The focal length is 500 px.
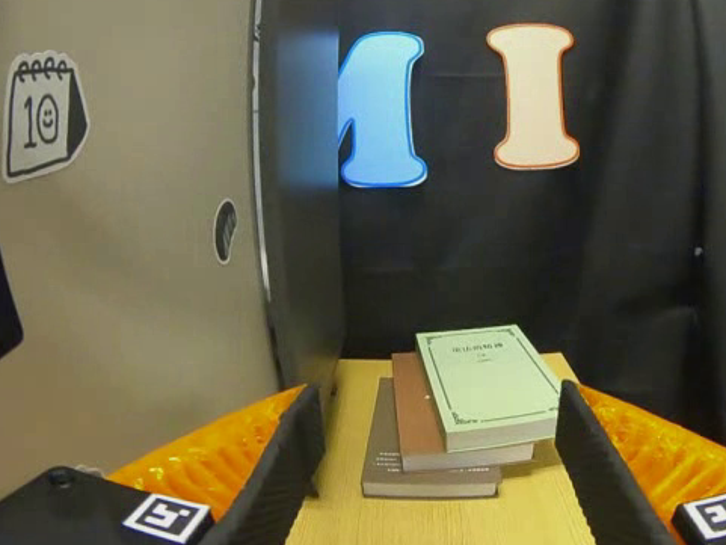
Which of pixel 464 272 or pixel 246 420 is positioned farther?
pixel 464 272

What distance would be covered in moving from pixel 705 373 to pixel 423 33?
35.41 inches

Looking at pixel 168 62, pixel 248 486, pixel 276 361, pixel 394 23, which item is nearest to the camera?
pixel 248 486

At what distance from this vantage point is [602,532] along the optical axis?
9.1cm

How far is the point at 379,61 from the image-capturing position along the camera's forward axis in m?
0.76

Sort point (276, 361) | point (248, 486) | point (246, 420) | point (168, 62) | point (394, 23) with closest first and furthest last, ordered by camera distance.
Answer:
point (248, 486) → point (246, 420) → point (168, 62) → point (276, 361) → point (394, 23)

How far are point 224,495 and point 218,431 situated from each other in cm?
3.4

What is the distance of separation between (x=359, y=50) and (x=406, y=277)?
469 millimetres

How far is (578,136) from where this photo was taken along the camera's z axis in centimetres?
79.2

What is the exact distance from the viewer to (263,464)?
0.11m

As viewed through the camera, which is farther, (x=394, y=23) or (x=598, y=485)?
(x=394, y=23)

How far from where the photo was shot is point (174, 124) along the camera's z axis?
239 millimetres

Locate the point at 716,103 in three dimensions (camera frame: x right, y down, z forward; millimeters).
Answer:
(617, -317, 634)

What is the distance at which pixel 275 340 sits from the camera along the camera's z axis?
435mm

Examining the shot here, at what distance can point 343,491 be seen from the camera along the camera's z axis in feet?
1.79

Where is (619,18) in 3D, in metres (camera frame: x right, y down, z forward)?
(0.489, -0.546, 0.717)

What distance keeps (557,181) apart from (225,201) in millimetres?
687

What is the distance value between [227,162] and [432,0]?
66.4cm

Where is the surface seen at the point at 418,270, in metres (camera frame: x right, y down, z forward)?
(0.102, -0.002, 0.884)

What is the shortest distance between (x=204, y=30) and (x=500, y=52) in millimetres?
682

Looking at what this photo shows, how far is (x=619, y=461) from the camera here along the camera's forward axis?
0.10 m

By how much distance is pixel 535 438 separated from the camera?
515 mm

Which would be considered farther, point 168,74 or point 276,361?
point 276,361
